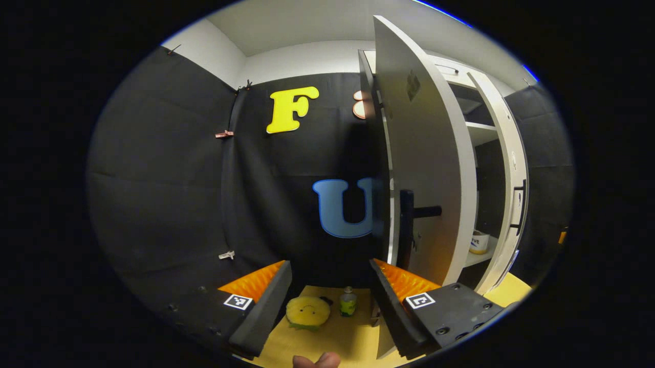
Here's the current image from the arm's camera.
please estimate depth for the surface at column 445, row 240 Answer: Approximately 0.11 m.
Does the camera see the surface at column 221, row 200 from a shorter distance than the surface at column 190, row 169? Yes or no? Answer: No.
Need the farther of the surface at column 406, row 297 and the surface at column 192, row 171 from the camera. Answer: The surface at column 192, row 171.
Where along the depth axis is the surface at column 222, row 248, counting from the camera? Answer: Approximately 0.67 m.
